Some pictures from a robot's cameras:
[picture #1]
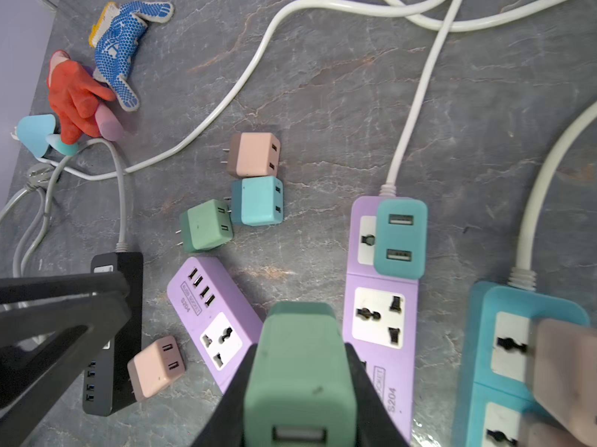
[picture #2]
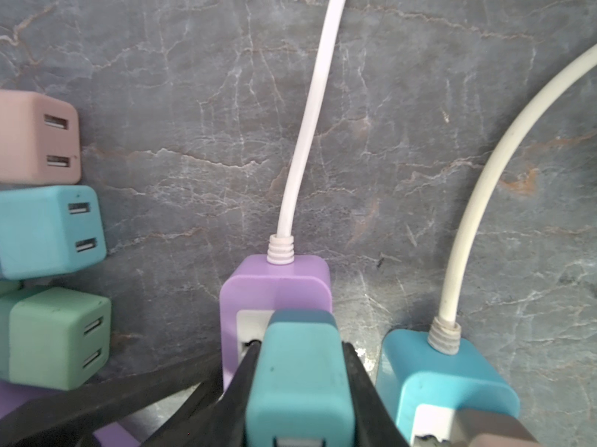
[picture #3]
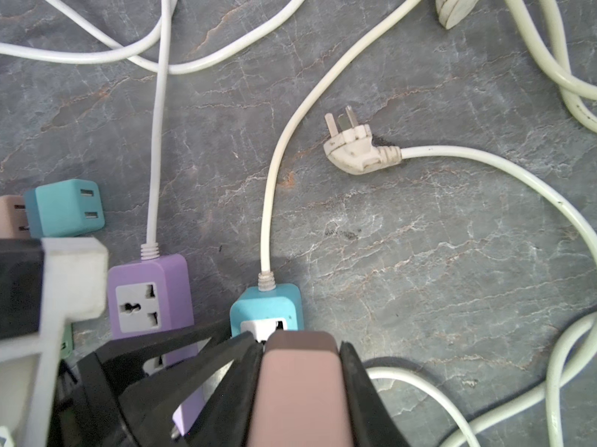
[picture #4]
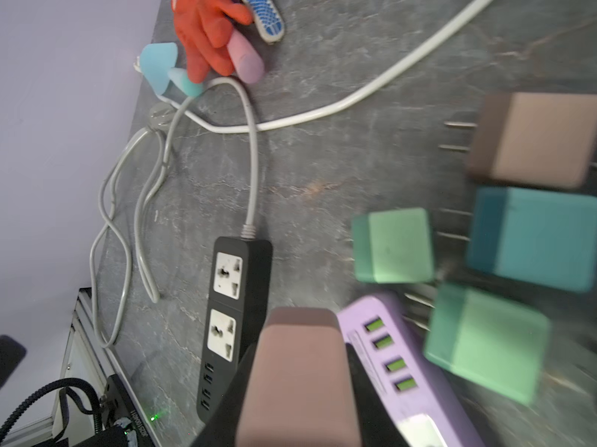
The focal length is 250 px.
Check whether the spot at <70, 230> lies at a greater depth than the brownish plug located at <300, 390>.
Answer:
Yes
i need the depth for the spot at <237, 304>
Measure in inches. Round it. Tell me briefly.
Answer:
That's 9 in.
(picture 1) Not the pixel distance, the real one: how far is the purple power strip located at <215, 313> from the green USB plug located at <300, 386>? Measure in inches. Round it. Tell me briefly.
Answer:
The distance is about 8 in.
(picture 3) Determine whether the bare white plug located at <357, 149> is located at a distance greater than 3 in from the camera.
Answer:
Yes
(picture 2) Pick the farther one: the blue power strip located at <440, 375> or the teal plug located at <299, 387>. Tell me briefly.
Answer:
The blue power strip is deeper.
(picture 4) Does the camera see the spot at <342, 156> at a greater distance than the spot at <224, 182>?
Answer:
No
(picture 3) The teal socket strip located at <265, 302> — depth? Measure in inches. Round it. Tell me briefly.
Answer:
It's roughly 7 in from the lens.
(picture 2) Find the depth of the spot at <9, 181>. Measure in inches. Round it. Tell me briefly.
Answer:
Around 5 in.
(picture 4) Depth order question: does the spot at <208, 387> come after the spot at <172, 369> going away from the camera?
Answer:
No
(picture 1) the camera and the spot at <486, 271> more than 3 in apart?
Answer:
Yes
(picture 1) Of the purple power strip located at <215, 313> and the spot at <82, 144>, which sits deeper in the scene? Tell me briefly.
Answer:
I'd go with the spot at <82, 144>.
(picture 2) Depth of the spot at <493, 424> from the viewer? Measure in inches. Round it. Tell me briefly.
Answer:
About 4 in from the camera.
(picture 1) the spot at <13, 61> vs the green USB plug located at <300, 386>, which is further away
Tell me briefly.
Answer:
The spot at <13, 61> is the more distant one.
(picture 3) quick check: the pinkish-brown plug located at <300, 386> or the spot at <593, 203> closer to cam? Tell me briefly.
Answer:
I'd say the pinkish-brown plug located at <300, 386>.
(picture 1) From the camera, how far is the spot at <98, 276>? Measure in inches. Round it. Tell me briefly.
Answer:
I'd estimate 6 in.
